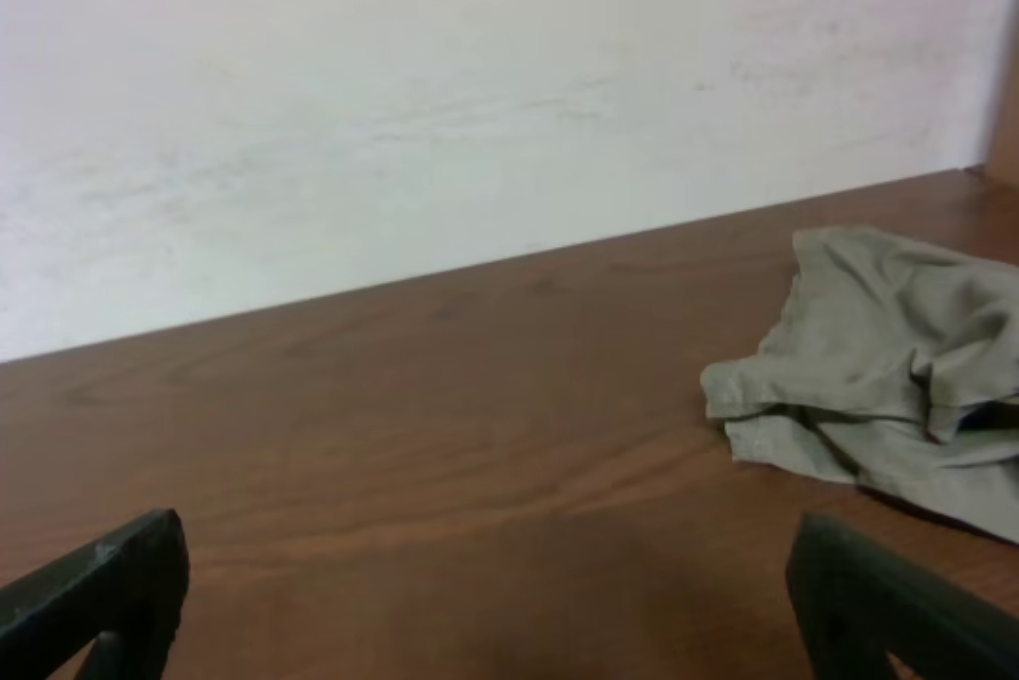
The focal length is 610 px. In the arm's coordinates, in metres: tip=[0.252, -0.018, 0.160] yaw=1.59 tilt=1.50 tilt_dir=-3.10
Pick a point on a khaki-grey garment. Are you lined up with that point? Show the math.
Khaki-grey garment: pixel (916, 386)
Where the gripper would land if lowered straight down: below the picture
Error right in the picture ≈ 0.172 m
Error up in the picture ≈ 0.165 m
Picture right, in the arm's axes = (cos(yaw), sin(yaw)) = (cos(1.59), sin(1.59)) = (-0.019, 1.000)
Picture up, in the arm's axes = (-sin(yaw), cos(yaw)) = (-1.000, -0.019)
Move = error right × picture right + error up × picture up = 0.172 × (-0.019, 1.000) + 0.165 × (-1.000, -0.019) = (-0.168, 0.169) m
Target = tip + move = (0.252, -0.018) + (-0.168, 0.169) = (0.084, 0.151) m
Length of the move = √((-0.168)² + 0.169²) = 0.238 m
Lined up (within 0.02 m)? 0.238 ≥ 0.02, so no
